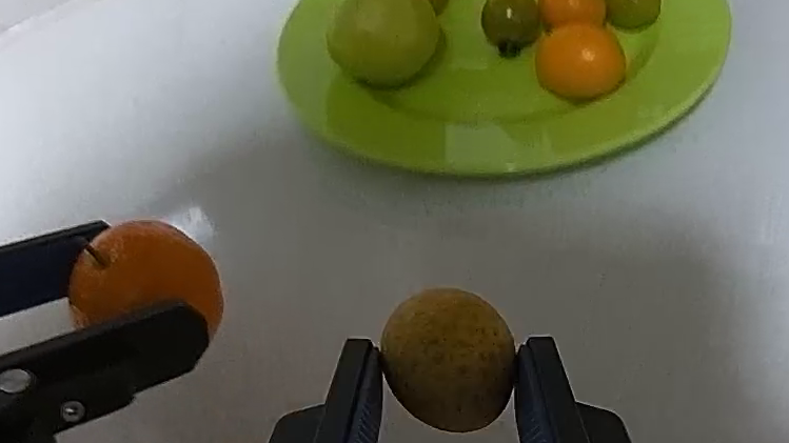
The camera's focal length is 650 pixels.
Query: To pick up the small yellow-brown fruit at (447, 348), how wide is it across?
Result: 2.4 centimetres
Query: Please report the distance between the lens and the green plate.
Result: 27.4 centimetres
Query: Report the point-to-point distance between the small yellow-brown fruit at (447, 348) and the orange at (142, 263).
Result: 7.6 centimetres
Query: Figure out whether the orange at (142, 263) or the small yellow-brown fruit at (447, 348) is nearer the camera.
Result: The small yellow-brown fruit
